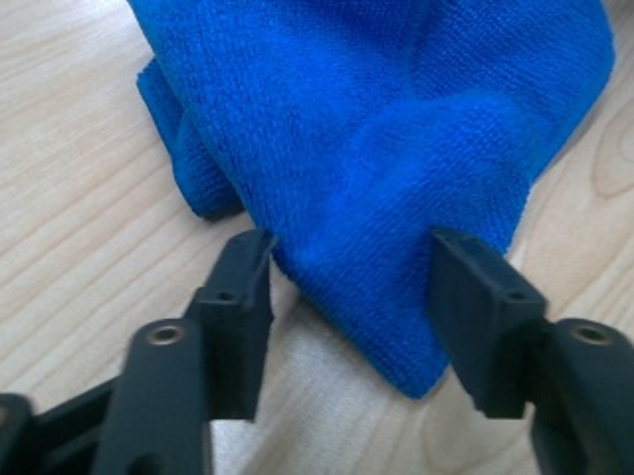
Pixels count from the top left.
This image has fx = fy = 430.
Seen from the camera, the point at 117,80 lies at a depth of 17 cm.
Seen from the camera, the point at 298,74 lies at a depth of 11 cm.
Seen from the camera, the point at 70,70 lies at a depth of 18 cm.
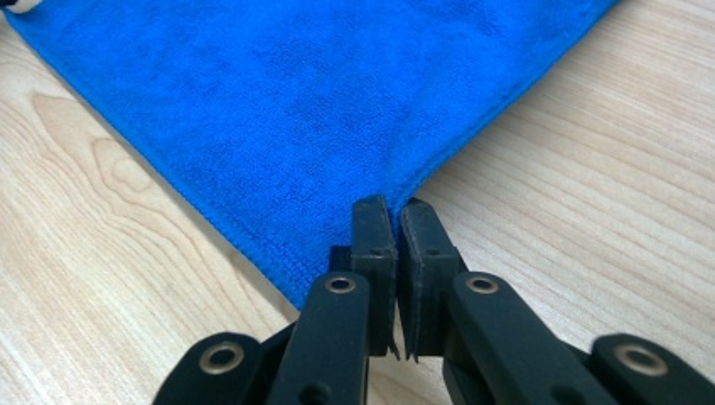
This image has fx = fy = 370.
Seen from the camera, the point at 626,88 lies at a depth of 15 cm.
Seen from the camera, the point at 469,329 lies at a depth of 6 cm.
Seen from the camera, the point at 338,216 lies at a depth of 13 cm.
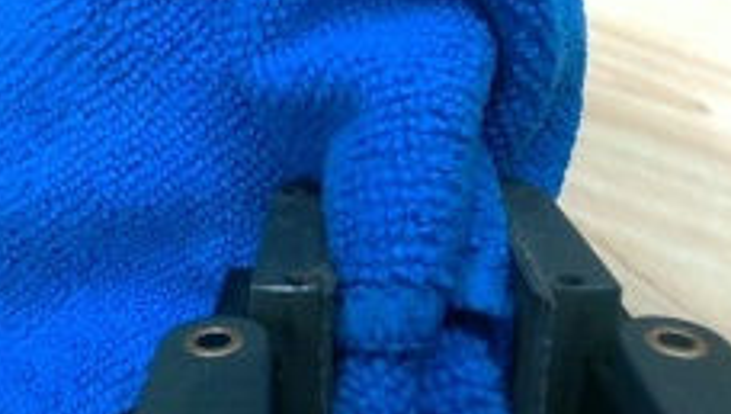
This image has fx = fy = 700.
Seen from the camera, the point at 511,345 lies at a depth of 9 cm.
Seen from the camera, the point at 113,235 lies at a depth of 11 cm.
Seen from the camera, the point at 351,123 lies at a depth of 9 cm.
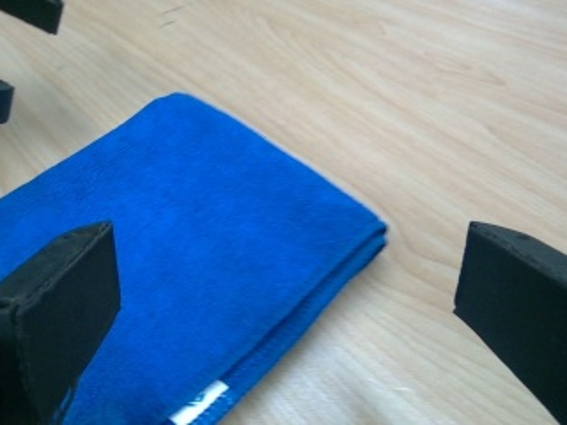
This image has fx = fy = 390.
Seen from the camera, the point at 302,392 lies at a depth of 15 cm.
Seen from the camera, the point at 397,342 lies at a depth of 16 cm.
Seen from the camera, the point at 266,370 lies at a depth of 14 cm.
